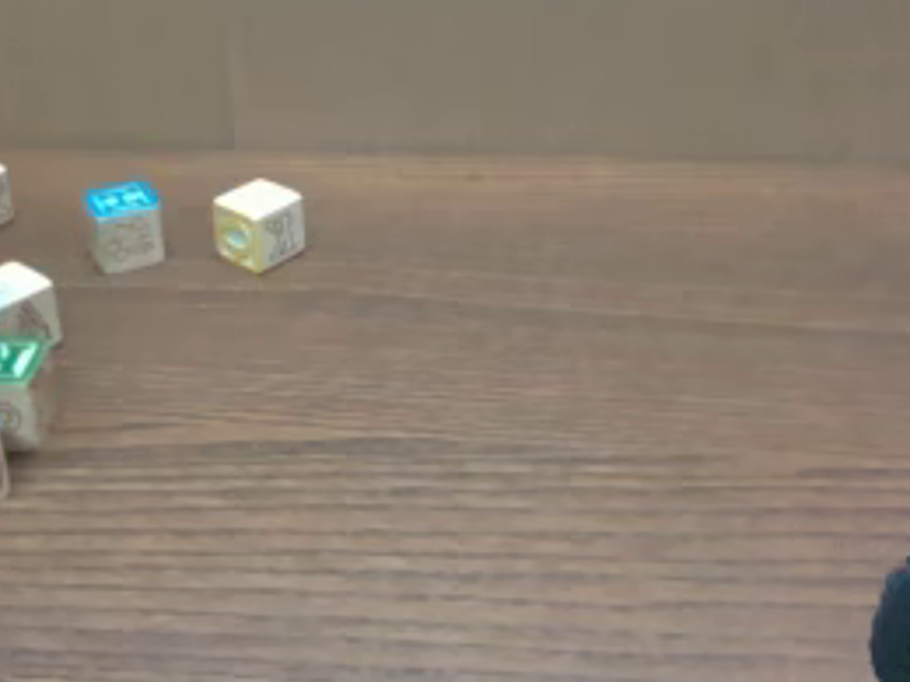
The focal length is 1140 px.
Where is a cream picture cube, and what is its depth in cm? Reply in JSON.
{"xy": [257, 211], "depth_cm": 51.4}
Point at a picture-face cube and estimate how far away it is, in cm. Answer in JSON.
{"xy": [1, 375], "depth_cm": 40.3}
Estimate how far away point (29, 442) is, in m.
0.41
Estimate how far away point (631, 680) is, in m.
0.31
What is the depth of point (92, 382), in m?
0.45
